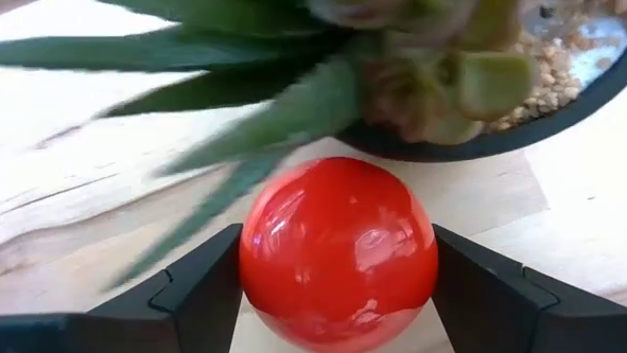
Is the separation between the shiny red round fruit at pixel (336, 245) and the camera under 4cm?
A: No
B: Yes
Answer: A
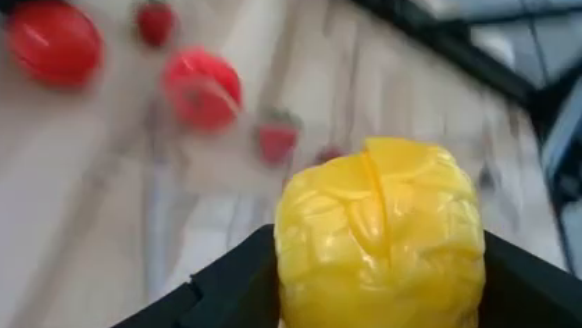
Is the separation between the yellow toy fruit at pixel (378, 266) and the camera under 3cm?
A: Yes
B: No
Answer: B
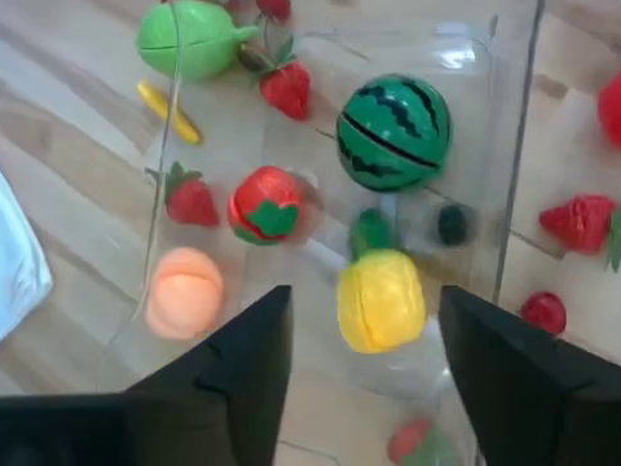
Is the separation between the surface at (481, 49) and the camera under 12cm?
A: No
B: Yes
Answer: A
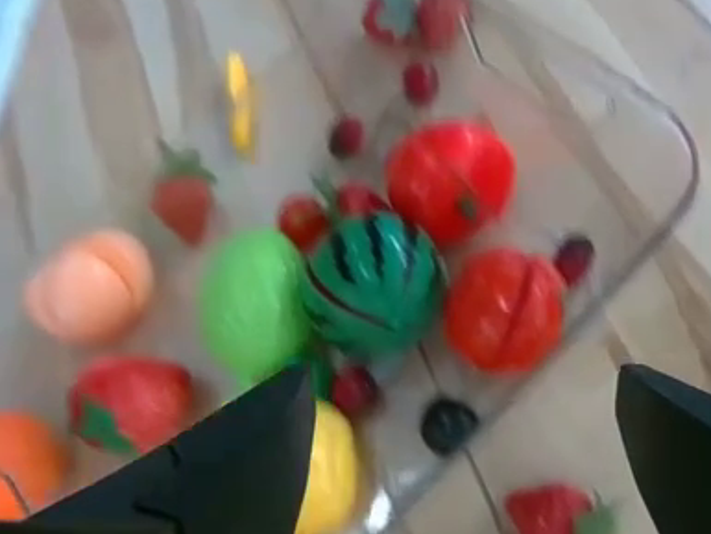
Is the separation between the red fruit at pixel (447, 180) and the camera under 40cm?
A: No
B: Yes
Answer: B
